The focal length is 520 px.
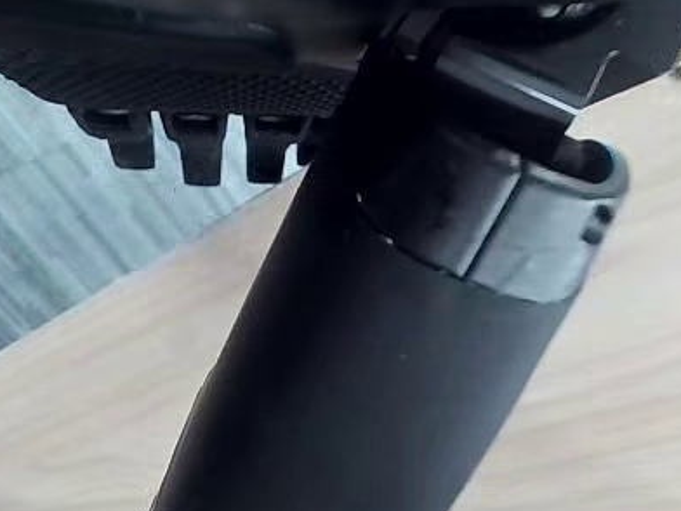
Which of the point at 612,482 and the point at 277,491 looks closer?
the point at 277,491

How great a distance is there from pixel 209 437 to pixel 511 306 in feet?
0.118

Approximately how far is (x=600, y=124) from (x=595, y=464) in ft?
0.387

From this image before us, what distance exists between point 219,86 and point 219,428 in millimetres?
46

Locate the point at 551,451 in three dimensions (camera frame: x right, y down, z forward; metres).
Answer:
(0.076, 0.072, 0.199)

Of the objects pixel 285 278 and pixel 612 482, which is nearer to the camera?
pixel 285 278

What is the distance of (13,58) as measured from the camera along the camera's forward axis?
5.9cm

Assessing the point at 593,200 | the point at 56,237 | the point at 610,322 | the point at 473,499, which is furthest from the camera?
the point at 56,237

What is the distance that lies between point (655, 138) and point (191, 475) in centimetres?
15.8

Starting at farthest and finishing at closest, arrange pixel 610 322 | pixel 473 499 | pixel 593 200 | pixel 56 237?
1. pixel 56 237
2. pixel 473 499
3. pixel 610 322
4. pixel 593 200

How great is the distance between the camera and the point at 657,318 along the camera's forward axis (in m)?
0.174

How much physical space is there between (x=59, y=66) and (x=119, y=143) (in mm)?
60

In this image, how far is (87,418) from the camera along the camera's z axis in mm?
304

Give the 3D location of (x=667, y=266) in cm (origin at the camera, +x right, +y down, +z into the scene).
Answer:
(9.7, 0.4, 16.9)

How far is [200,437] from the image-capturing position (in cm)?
6.0

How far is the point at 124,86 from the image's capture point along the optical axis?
0.234 feet

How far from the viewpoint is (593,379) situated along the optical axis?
18.7 cm

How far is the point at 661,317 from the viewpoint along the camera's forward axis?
17.3 centimetres

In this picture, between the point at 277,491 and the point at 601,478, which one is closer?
the point at 277,491

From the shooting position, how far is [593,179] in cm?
5.2

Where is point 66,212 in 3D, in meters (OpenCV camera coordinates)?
(-0.467, -0.072, 0.839)

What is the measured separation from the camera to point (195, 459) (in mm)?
60

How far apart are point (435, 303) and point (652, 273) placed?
149mm
